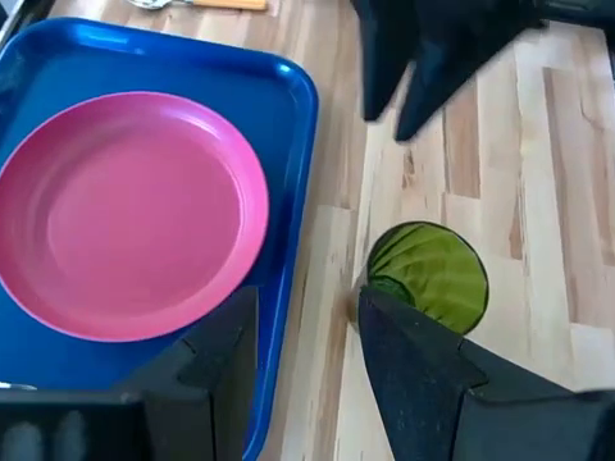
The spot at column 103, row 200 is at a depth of 40cm.
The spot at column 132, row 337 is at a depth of 33cm.
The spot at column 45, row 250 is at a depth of 37cm.
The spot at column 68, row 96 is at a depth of 45cm.
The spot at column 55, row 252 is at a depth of 37cm.
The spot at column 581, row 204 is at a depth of 49cm.
